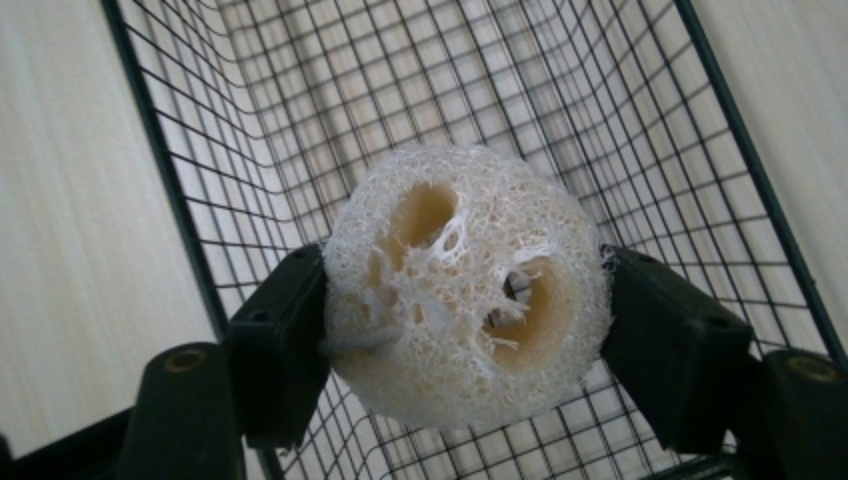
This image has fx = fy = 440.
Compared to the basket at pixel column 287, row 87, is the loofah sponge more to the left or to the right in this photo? right
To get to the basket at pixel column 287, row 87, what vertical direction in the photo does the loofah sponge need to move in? up
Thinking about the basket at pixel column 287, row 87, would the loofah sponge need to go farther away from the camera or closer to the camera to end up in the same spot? farther
